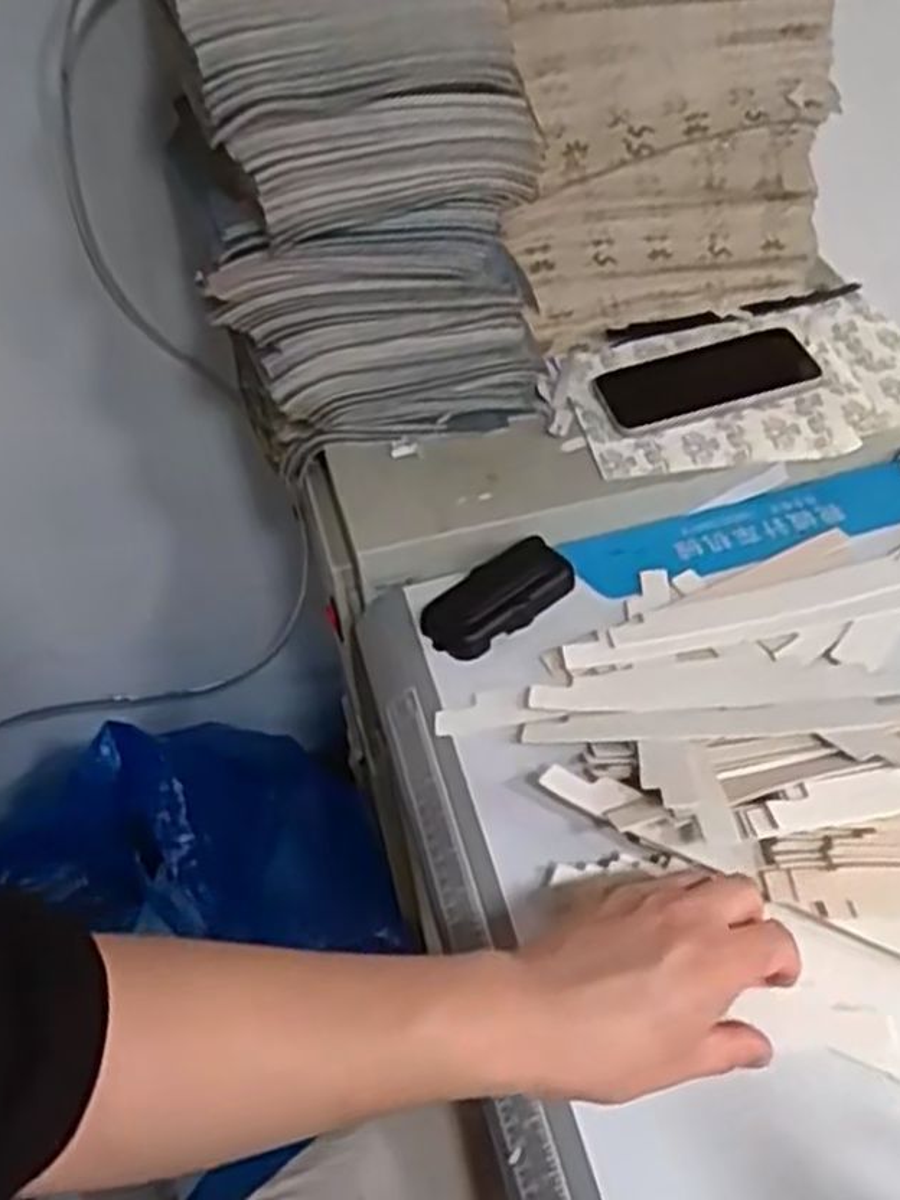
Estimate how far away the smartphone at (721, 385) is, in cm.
82.5
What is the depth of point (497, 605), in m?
0.718
